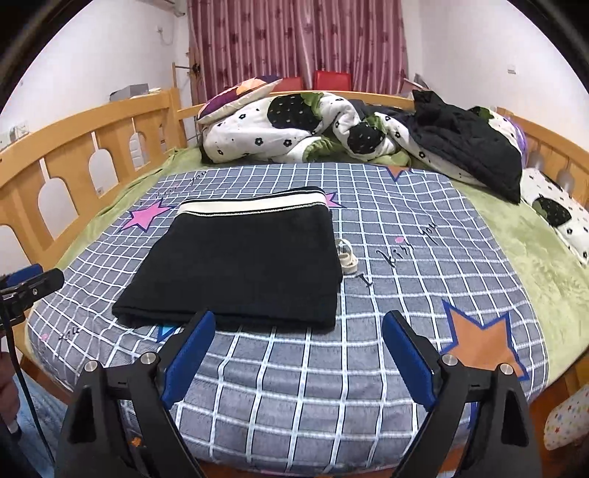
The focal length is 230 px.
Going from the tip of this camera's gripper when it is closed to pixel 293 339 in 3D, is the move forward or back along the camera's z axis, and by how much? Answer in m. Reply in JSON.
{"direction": "forward", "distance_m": 0.124}

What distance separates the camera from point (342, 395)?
19.1cm

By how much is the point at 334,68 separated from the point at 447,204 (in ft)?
7.04

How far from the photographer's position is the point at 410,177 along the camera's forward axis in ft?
1.90

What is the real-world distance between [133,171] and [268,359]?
3.145 ft

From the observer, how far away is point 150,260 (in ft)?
1.05

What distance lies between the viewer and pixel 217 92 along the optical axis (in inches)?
74.59

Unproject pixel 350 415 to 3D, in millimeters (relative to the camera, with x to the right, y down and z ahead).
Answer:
(50, 162, 175)

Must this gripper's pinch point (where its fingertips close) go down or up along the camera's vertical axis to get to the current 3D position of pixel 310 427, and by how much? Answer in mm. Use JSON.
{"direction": "down", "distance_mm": 133}

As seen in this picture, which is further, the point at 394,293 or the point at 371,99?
the point at 371,99

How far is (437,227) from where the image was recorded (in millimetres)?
429

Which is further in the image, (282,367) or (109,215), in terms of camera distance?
(109,215)

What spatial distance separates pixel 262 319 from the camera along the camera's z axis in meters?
0.25

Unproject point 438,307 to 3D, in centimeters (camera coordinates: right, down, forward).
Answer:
(19.7, 8.0, 27.1)

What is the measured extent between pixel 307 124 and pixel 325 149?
0.351ft

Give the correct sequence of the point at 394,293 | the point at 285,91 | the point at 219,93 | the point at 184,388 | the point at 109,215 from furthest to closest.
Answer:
the point at 219,93
the point at 285,91
the point at 109,215
the point at 394,293
the point at 184,388

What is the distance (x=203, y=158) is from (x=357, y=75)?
6.627 ft

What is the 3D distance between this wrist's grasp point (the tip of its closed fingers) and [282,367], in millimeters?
125

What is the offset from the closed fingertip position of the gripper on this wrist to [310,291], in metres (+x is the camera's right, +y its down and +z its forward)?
(0.012, 0.012, 0.141)

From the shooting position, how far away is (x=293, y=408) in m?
0.18

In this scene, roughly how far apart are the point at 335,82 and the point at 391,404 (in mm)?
2379

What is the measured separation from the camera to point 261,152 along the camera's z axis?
69.6 cm

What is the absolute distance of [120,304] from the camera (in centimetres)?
25.0

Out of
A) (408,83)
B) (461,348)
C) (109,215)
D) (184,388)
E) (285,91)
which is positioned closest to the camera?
(184,388)

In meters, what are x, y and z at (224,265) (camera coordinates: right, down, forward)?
(-0.105, 0.021, 0.304)

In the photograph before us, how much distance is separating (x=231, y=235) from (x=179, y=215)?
0.16 meters
